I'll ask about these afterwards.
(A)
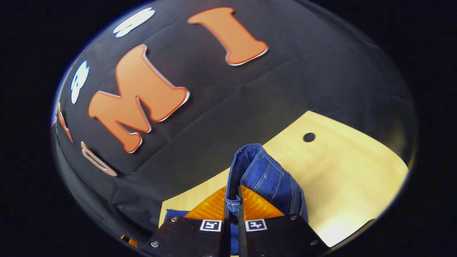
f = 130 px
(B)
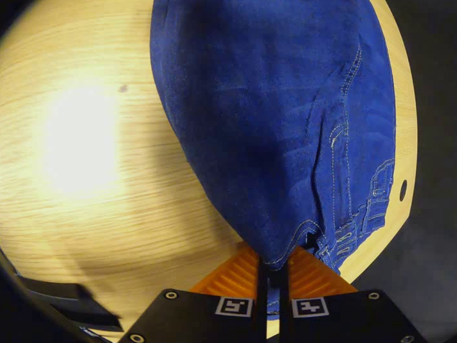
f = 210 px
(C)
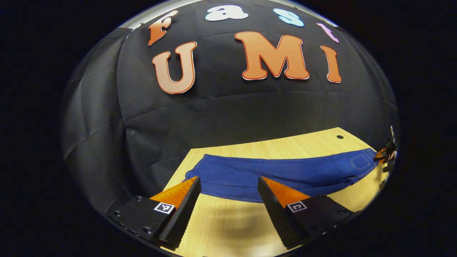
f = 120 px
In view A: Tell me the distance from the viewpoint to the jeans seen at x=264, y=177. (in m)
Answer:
About 0.144 metres
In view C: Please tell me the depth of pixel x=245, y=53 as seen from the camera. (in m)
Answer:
About 0.424 metres
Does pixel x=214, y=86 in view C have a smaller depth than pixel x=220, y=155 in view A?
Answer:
No
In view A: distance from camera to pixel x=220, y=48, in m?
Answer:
About 0.297 metres
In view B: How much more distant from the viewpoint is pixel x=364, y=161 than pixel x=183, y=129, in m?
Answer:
About 0.081 metres
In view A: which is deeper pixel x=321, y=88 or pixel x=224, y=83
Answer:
Pixel x=321, y=88
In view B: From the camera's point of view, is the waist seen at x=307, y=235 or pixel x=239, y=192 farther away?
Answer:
The waist seen at x=307, y=235
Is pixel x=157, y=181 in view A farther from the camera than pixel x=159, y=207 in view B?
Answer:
Yes
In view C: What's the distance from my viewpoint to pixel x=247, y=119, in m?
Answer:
About 0.635 metres
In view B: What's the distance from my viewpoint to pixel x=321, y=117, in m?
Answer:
About 0.143 metres
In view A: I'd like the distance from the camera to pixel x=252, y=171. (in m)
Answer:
About 0.152 metres
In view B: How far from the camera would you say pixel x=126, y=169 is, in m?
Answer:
About 0.099 metres
